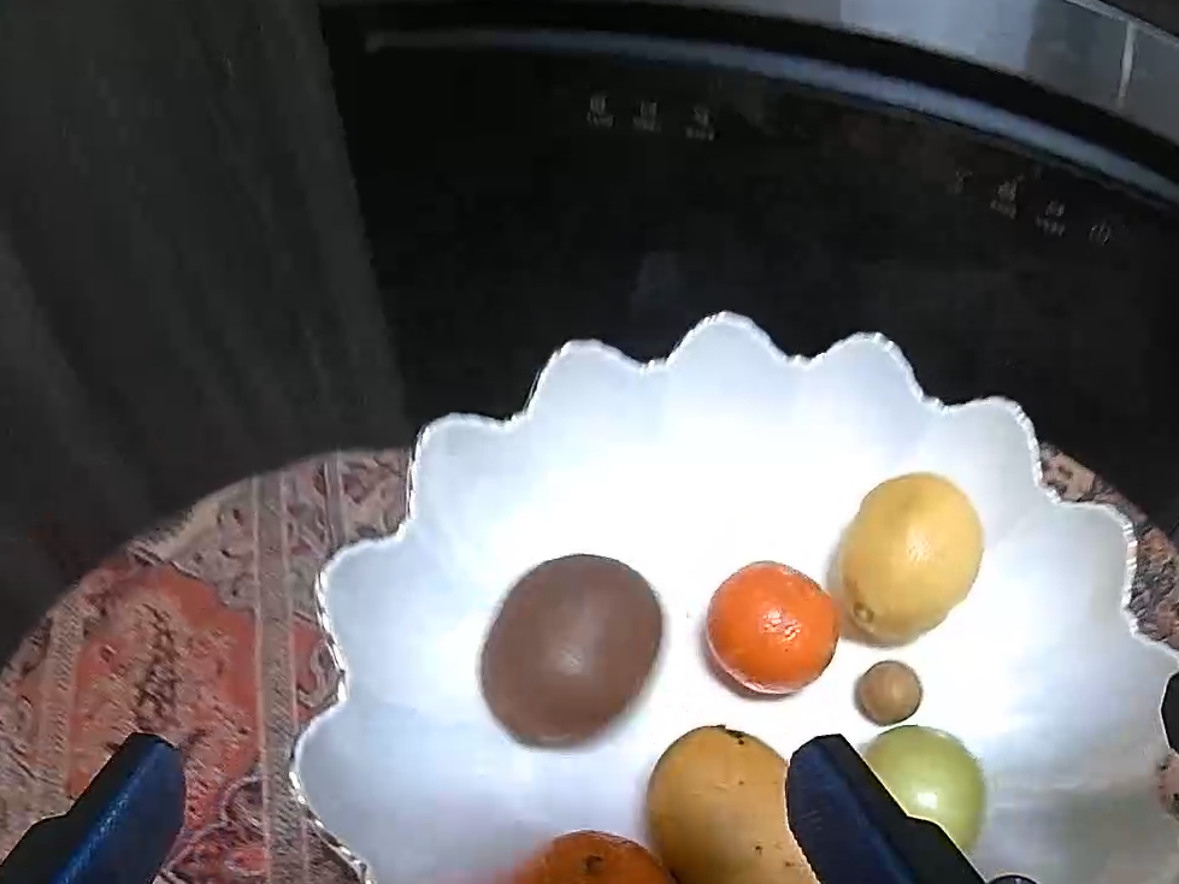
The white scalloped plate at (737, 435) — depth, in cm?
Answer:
27.7 centimetres.
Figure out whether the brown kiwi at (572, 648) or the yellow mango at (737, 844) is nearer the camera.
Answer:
The yellow mango.
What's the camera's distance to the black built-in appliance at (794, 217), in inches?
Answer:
13.5 inches.
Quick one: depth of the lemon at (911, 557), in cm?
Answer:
21.9 centimetres.
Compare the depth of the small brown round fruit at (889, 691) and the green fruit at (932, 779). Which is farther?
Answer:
The small brown round fruit.
